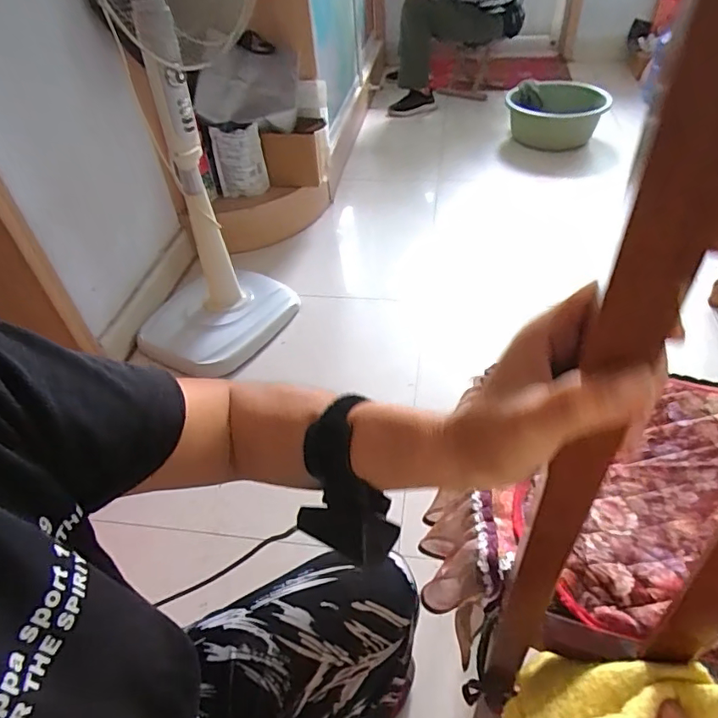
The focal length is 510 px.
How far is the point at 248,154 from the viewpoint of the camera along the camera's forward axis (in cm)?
153.8

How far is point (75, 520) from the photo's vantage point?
0.898ft

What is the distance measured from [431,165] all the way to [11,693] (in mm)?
2205

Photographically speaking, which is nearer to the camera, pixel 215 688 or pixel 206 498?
pixel 215 688

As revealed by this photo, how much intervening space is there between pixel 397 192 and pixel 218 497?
1.581 m

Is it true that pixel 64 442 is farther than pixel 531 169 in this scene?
No

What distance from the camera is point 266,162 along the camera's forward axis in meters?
1.618

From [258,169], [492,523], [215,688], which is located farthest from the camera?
[258,169]

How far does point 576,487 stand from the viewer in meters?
0.252

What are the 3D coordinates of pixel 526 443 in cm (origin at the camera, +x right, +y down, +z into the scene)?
(7.5, 3.8, 22.7)

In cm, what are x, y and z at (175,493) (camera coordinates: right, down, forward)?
(-37.2, 27.4, 103.9)

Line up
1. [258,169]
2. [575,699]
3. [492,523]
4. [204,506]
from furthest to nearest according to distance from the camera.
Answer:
[258,169] → [204,506] → [492,523] → [575,699]

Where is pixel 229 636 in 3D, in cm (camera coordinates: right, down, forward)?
(-12.6, 27.1, 49.5)

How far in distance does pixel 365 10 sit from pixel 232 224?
1229 millimetres

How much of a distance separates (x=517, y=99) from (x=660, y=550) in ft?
6.605

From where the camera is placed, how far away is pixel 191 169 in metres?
1.140

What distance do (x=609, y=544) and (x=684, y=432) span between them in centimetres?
21.3

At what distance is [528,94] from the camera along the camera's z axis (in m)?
2.084

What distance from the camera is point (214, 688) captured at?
46.8 cm

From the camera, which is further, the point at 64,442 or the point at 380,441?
the point at 380,441

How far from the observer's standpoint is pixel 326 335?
1.643 metres

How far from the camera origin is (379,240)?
7.354 feet

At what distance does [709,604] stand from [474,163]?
207.6 cm
